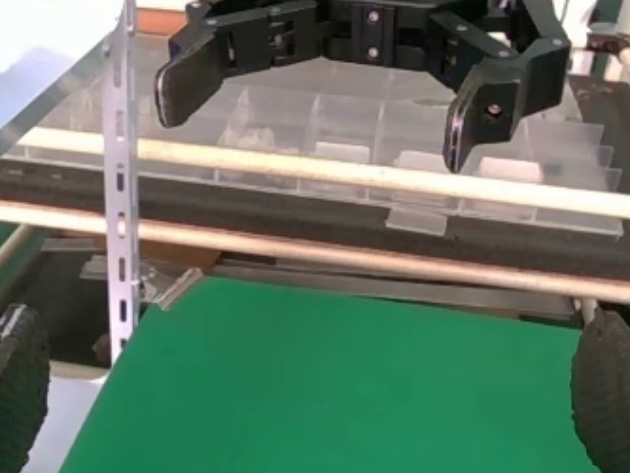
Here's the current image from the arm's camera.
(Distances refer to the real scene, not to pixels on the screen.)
The point at column 120, row 190 and the point at column 216, row 52: distance? Tell me briefly. Roughly 16.5 inches in a straight line.
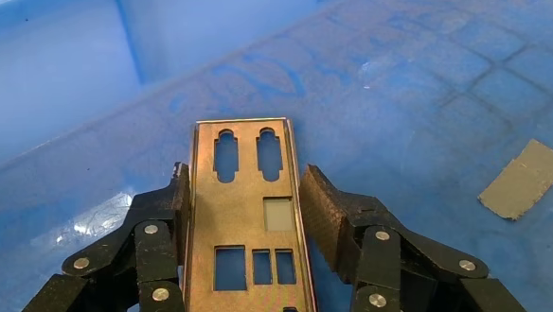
The point at column 155, row 167 and the point at column 147, row 149: distance? Tell me briefly. Roughly 0.6 inches in a straight line.
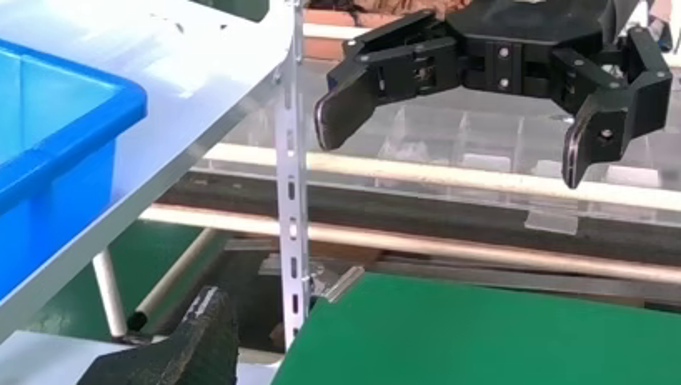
The point at column 613, row 254 and the point at column 90, row 202: distance? Tell me briefly. Roughly 29.4 inches in a straight line.
